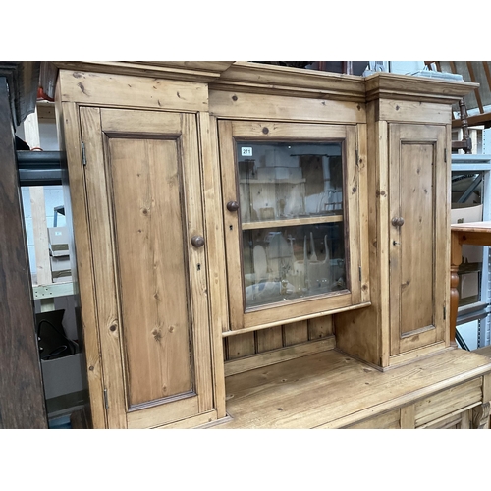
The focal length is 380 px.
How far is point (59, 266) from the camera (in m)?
1.86
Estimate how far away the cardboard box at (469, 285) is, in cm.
254.1
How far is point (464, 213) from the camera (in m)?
2.43
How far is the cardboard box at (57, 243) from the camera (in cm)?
185.1
